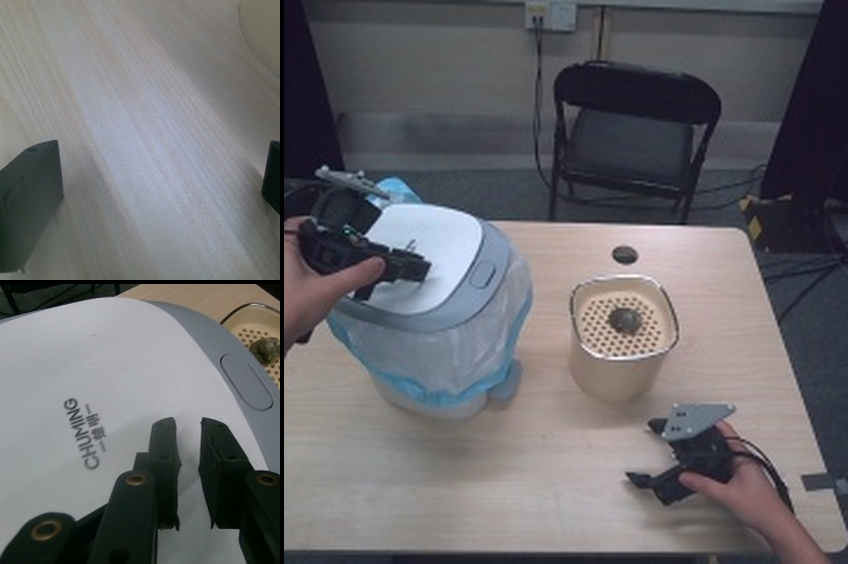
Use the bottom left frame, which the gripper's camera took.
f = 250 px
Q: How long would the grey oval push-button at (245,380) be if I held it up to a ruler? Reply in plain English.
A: I'd say 1.6in.
